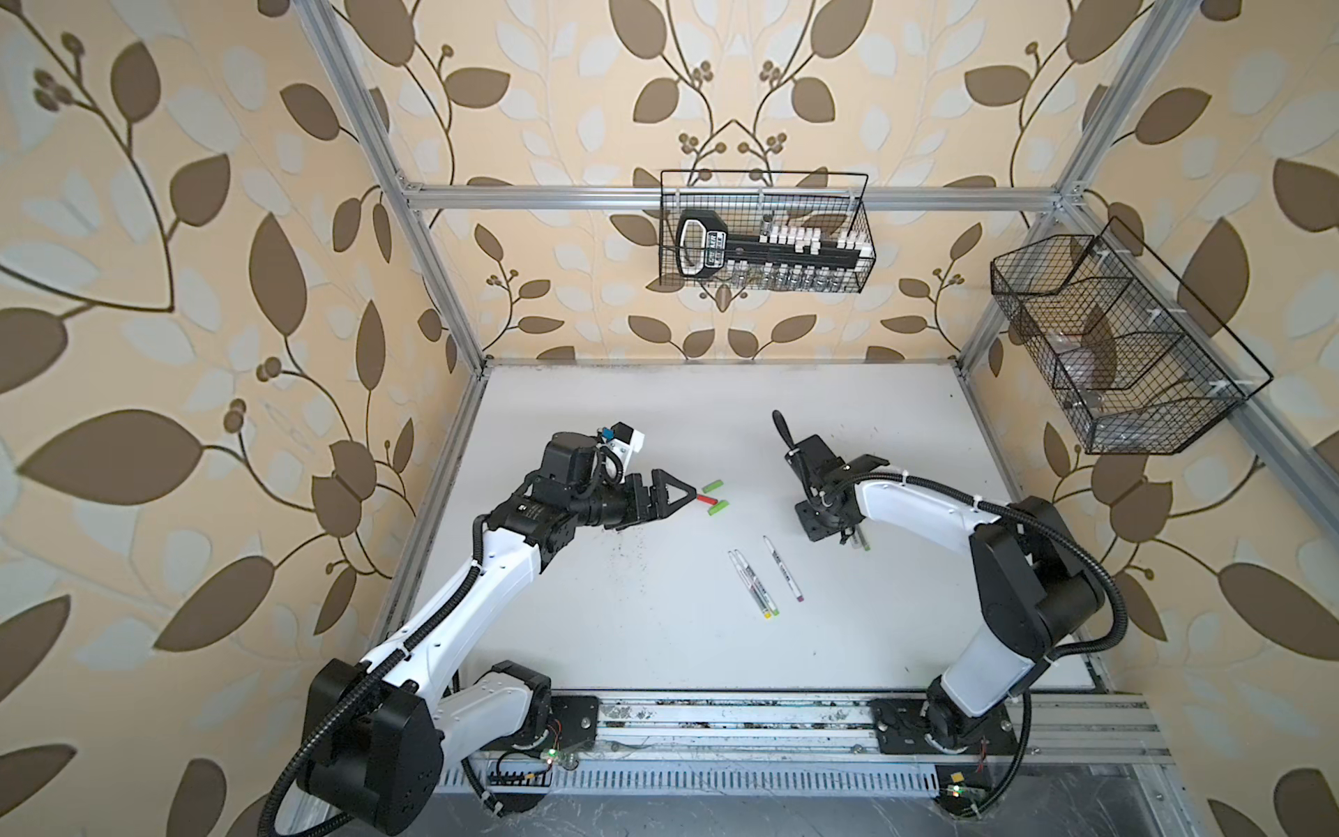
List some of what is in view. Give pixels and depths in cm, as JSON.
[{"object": "aluminium base rail", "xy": [639, 744], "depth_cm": 74.0}, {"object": "black tool in basket", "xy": [706, 246], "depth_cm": 86.0}]
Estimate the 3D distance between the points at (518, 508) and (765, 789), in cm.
51.8
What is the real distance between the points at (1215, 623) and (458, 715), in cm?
92.7
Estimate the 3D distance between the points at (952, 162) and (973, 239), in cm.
17.9
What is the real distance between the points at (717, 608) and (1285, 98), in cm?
99.0
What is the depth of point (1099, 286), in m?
0.820
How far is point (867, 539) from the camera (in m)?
0.936
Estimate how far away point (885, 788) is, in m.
0.704
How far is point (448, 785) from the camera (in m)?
0.715
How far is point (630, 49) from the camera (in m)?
0.790
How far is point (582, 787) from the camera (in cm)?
70.8
